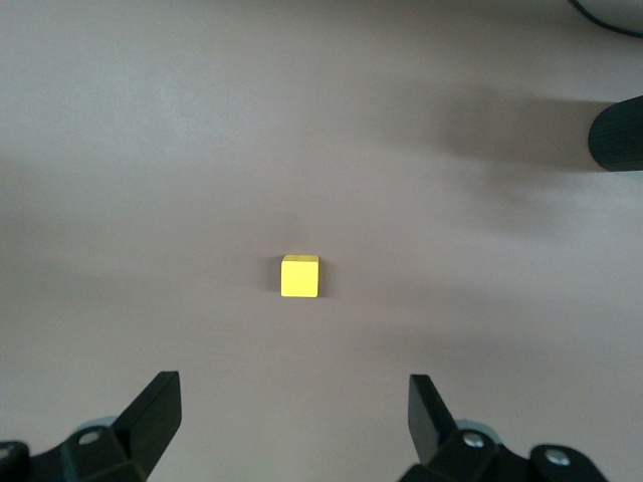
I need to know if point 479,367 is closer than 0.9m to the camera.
yes
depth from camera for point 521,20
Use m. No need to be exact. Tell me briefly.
Roughly 0.52m from the viewpoint.
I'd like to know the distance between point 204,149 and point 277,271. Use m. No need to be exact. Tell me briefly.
Best guess: 0.20m.
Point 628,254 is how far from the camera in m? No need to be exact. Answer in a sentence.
Point 628,254 sits about 0.57m away.
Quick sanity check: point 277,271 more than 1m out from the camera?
no
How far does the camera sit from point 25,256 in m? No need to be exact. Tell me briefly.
Somewhere near 0.57m.
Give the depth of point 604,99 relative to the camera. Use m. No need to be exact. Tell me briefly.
Maybe 0.54m.
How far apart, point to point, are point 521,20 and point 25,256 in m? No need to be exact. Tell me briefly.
approx 0.78m
